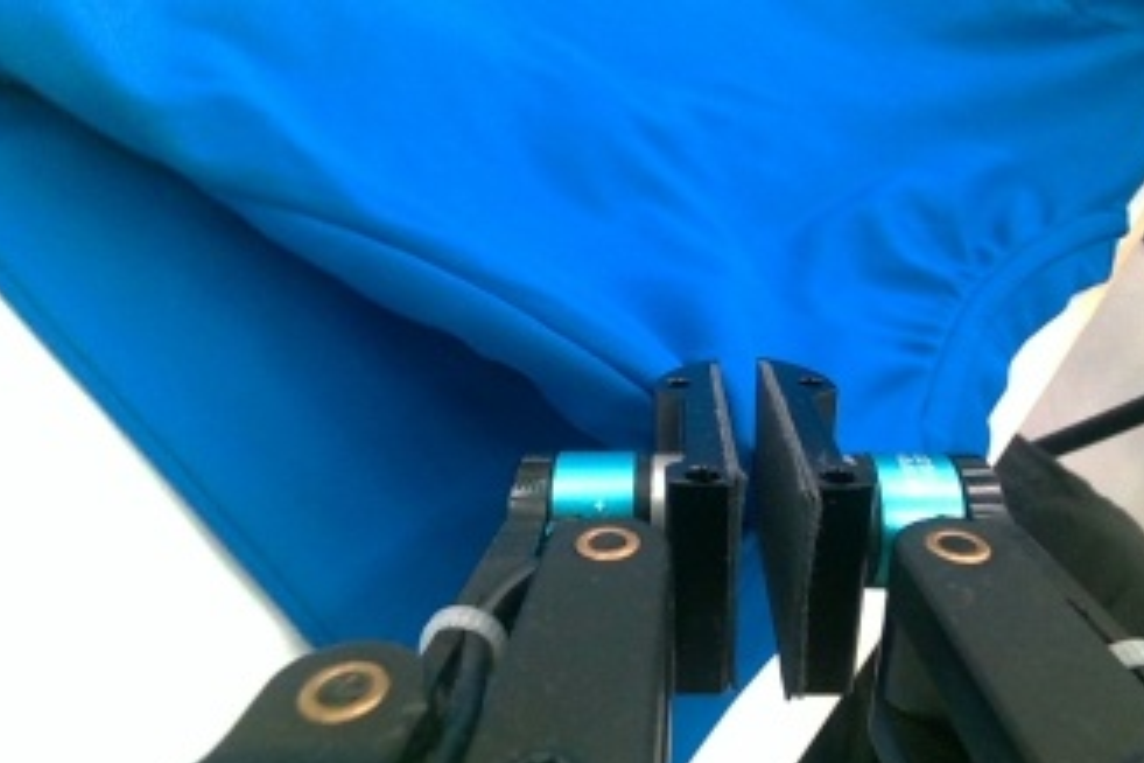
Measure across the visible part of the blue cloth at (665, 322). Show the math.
Real span ≈ 23.5 cm
Endpoints: (33, 322), (1040, 322)
Span in the image = 1040 − 33 = 1007 px
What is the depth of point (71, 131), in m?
0.147
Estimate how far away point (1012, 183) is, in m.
0.244
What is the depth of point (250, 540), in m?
0.132
